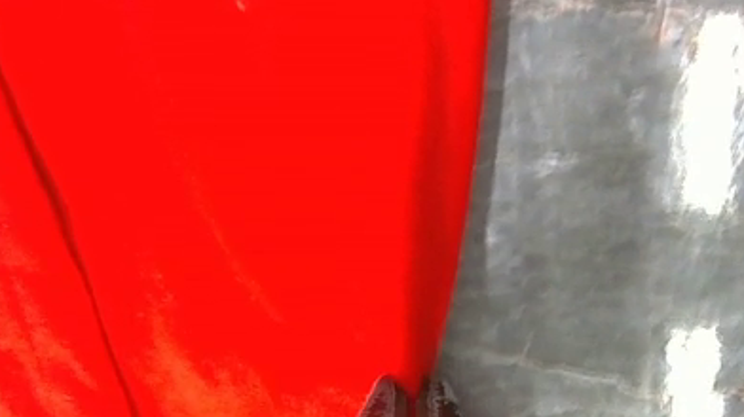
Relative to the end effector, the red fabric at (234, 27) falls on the left.
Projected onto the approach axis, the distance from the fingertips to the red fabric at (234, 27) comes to 5 centimeters.
